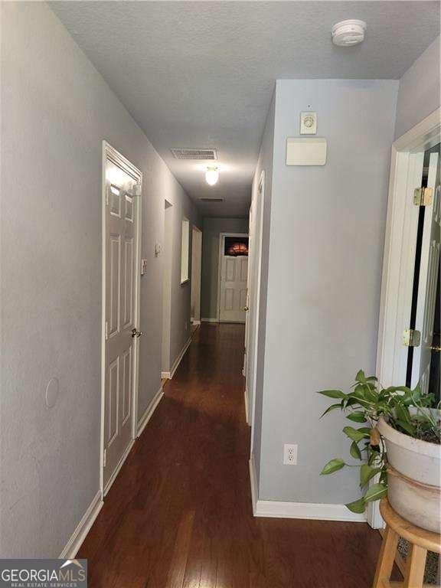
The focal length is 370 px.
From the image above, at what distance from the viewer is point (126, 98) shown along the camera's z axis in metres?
2.32

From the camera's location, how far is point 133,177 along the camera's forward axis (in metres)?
2.71

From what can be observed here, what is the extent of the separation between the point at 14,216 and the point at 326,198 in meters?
1.50

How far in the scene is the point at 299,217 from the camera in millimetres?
2043

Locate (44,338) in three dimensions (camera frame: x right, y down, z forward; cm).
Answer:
(-72, 18, 153)

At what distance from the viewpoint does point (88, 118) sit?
1910 millimetres

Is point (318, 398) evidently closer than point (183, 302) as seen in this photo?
Yes

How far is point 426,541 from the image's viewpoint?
1156 mm

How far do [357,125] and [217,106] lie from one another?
886mm

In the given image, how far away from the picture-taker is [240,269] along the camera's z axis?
8.52 m

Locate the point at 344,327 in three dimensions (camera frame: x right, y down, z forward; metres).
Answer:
(0.69, 0.19, 2.09)

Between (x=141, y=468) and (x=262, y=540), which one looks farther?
(x=141, y=468)

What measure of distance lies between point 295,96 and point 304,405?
1.70m

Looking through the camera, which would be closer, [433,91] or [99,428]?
[433,91]

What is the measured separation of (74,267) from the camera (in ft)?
5.88

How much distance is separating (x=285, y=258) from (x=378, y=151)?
76cm

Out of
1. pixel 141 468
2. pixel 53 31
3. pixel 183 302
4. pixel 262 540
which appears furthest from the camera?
pixel 183 302

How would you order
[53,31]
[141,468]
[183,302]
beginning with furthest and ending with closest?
1. [183,302]
2. [141,468]
3. [53,31]

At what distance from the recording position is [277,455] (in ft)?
7.06

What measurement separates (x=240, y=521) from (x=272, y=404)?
676 mm

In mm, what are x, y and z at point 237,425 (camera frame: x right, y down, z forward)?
(154, 1175, 3352)

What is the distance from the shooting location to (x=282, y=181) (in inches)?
80.1

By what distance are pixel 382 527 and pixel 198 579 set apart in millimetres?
1056
